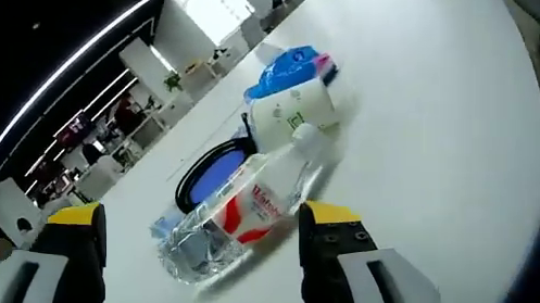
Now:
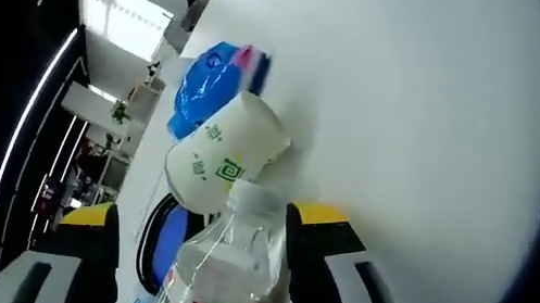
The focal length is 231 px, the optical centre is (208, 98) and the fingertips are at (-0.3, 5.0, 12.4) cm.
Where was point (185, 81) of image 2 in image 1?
[274, 63]
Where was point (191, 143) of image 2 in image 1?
[275, 98]
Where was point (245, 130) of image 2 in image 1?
[314, 100]
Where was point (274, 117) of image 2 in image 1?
[331, 104]
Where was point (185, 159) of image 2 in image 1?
[267, 106]
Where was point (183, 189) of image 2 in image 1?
[259, 125]
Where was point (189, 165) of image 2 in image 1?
[270, 110]
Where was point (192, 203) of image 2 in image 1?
[263, 137]
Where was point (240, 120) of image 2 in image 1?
[314, 92]
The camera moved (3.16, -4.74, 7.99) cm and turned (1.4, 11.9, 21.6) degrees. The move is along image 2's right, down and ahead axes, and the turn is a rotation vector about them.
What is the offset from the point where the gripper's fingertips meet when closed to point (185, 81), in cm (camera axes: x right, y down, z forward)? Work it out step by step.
In image 1: (274, 63)
Lens distortion: too large to triangulate
Depth by eye ≈ 28.0 cm
Right of the camera = (x - centre x) * depth / focal length = (185 - 208) * 28.0 / 231 = -2.8 cm
Down from the camera = (y - centre y) * depth / focal length = (81 - 98) * 28.0 / 231 = -2.1 cm
Offset = (right, down, depth) - fingertips = (-2.8, -2.1, 28.0) - (-0.3, 5.0, 12.4) = (-2.5, -7.1, 15.6) cm
Between the fingers? no
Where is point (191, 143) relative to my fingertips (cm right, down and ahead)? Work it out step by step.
In image 1: (275, 98)
Lens distortion: small
With the camera's turn undone = (275, 98) rotated by (-1.4, -11.9, -21.6) degrees = (223, 88)
Shift in y = 88 - 143 = -55 px
Pixels from centre = 88 - 98 = -10 px
Depth = (focal length * move down - pixels from centre * move ahead) / shift = (231 * (-4.74) - (-10) * 7.99) / (-55) = (-1094.94 - (-79.9)) / (-55) = -1015.04 / (-55) = 18.5 cm
Right of the camera = (x - centre x) * depth / focal length = (191 - 208) * 18.5 / 231 = -1.4 cm
Down from the camera = (y - centre y) * depth / focal length = (143 - 98) * 18.5 / 231 = 3.6 cm
Offset = (right, down, depth) - fingertips = (-1.4, 3.6, 18.5) - (-0.3, 5.0, 12.4) = (-1.1, -1.4, 6.1) cm
Between the fingers? no
